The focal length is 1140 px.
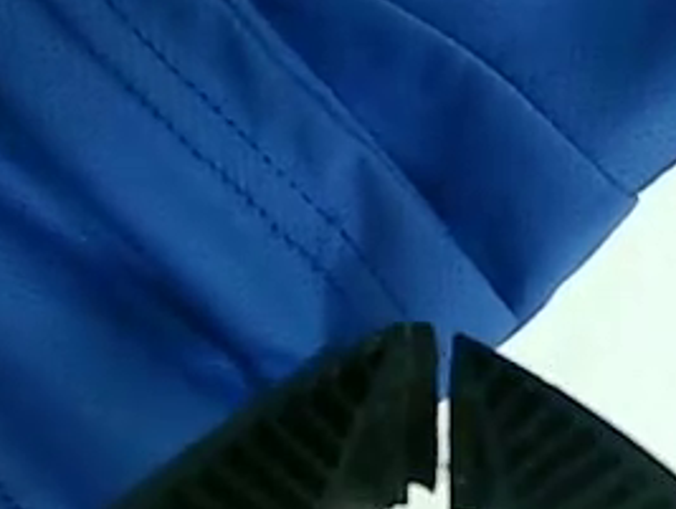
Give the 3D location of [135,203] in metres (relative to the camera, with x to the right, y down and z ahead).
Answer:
(-0.029, -0.007, 0.170)

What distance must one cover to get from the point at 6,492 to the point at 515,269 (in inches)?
3.19

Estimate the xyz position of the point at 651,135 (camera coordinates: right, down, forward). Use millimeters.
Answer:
(46, -17, 163)

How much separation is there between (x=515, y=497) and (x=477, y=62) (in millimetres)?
80

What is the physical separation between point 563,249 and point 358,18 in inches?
1.80

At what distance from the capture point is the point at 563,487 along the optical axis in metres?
0.10

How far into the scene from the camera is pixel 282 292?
0.17 metres

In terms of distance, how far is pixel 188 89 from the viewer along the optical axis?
16.8cm

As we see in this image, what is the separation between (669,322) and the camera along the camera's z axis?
0.605ft

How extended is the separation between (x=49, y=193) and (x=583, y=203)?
0.255 feet

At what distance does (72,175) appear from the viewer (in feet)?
0.56

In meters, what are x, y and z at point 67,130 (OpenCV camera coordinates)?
(-0.038, -0.018, 0.169)

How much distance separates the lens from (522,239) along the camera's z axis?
0.553ft

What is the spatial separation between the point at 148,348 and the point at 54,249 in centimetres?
2.0

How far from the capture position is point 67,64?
0.552ft

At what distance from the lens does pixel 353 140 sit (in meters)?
0.17

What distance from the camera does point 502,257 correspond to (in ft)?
0.56

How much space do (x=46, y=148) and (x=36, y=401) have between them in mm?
37
